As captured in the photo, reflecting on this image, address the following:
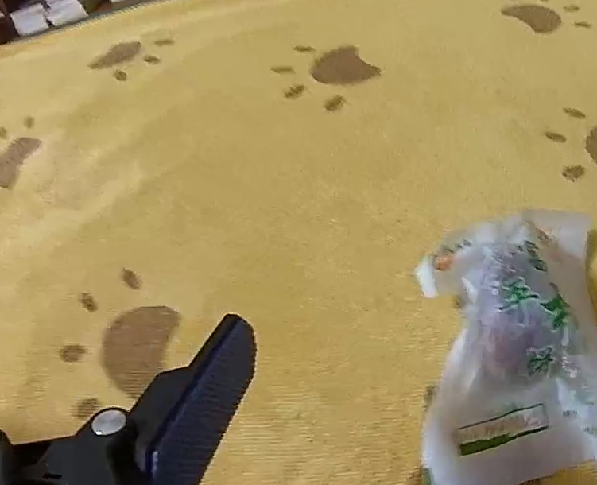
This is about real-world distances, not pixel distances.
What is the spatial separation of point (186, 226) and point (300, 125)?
0.267 ft

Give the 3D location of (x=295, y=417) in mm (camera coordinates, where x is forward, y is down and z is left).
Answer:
(170, 63, 4)

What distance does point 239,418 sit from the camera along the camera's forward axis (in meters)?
0.17

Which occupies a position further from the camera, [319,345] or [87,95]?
[87,95]

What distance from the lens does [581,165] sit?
0.680 feet

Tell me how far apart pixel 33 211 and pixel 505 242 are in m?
0.24

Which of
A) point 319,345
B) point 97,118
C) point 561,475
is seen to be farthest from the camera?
point 97,118

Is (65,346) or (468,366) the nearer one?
(468,366)

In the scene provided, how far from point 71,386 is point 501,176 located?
21.8 cm

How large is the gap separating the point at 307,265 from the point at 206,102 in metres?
0.13

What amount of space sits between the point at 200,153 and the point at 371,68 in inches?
4.42

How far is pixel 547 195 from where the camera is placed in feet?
0.66

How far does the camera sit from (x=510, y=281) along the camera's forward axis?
145mm

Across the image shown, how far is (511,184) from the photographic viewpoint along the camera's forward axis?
0.687 feet

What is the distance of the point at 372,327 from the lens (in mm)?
184

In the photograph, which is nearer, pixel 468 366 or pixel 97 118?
pixel 468 366

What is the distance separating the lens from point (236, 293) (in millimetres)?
204

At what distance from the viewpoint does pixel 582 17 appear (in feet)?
0.92

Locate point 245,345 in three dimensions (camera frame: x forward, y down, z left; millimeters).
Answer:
(114, 24, 13)

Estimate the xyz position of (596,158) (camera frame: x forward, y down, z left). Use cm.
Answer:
(20.8, -4.0, -14.7)

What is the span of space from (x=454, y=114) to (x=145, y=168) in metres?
0.17

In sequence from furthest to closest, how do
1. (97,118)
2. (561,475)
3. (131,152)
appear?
(97,118) > (131,152) > (561,475)

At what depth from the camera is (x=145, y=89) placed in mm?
300
